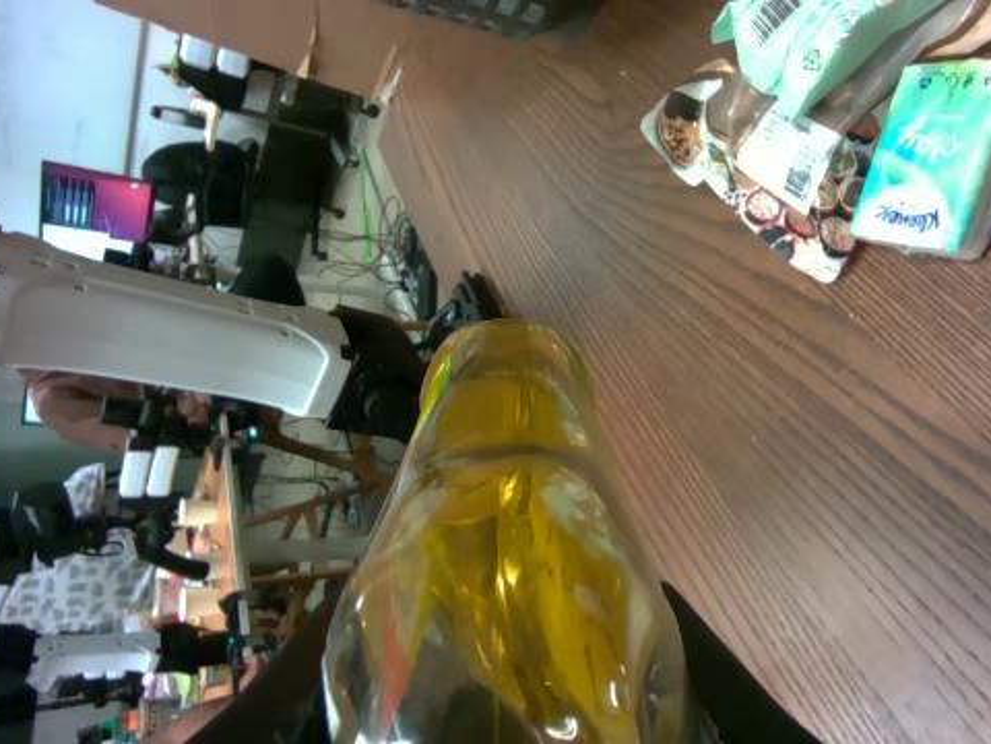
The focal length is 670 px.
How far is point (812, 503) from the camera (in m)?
0.329
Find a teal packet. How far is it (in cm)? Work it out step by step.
Position in the image: (969, 104)
Edge pixels: (918, 250), (983, 61)
Span in the image = sqrt((983 - 918)^2 + (250 - 61)^2) = 200 px
Actual span: about 7.5 cm
Depth = focal length * actual span / span in the image = 670 * 7.5 / 200 = 25.1 cm
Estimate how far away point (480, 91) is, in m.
0.695
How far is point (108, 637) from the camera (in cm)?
118.6
